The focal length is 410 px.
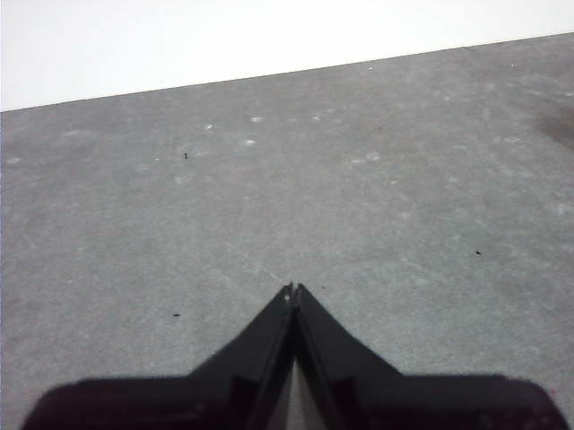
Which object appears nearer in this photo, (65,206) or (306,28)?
(65,206)

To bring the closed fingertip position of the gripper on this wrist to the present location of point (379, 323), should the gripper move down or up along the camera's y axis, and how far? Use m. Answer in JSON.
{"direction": "down", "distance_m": 0.041}

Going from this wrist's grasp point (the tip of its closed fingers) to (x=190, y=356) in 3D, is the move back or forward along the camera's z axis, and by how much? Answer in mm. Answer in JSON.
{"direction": "forward", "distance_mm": 116}

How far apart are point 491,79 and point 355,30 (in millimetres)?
247

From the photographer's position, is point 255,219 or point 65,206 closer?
point 255,219

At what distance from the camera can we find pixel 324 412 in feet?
0.263

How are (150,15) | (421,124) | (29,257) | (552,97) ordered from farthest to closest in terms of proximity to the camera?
(150,15)
(552,97)
(421,124)
(29,257)

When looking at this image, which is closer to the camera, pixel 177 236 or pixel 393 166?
pixel 177 236

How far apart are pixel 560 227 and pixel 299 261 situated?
20.5cm

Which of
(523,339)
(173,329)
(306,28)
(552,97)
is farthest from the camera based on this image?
(306,28)

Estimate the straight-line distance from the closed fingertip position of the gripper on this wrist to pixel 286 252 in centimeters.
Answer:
18.8

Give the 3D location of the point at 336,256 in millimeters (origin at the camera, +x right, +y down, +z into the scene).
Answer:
(33, 31, 312)

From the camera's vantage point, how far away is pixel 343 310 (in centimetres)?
26.8

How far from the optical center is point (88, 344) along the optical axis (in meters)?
0.263

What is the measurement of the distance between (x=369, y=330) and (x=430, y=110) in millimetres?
372

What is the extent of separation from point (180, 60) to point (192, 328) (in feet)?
1.816

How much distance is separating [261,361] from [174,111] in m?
0.583

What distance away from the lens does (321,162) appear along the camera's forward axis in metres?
0.441

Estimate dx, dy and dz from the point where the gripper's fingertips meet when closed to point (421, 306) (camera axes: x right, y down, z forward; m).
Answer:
(0.083, 0.032, 0.132)

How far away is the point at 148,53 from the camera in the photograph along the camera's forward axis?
2.206 feet

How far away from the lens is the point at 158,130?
55.3 cm

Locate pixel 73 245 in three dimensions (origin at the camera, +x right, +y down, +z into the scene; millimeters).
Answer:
(-189, 26, 352)

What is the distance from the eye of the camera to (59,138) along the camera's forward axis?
1.824ft

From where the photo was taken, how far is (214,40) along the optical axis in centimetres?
68.2

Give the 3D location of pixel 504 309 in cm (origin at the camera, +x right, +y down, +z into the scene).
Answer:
(13.3, 5.9, 25.8)

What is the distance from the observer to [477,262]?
293 millimetres

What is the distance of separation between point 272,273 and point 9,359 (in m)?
0.177
